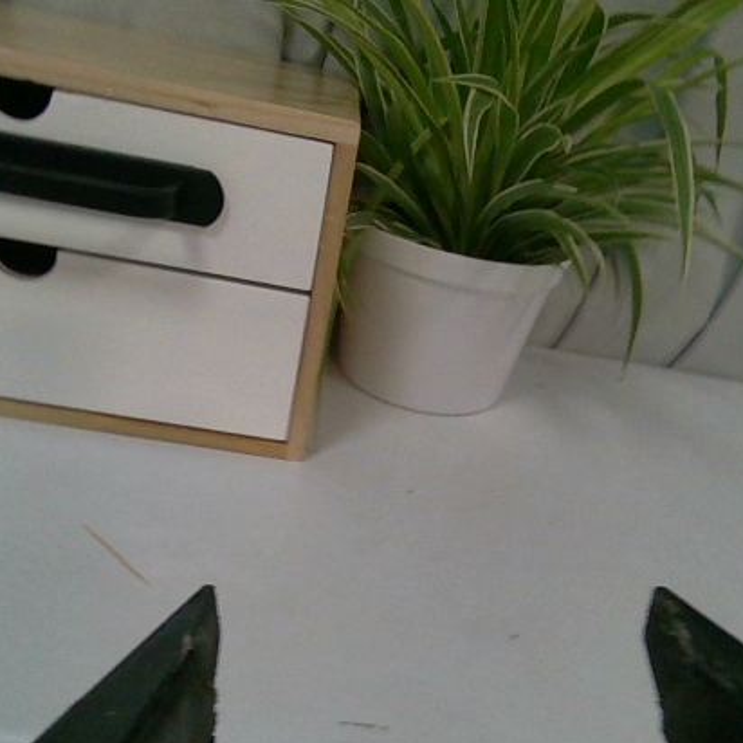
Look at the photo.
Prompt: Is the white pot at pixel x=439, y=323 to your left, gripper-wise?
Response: No

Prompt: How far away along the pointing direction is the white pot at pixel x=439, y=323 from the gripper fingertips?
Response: 15.5 inches

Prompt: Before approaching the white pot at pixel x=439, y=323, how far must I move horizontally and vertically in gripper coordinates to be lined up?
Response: 1.7 inches right / 4.2 inches down

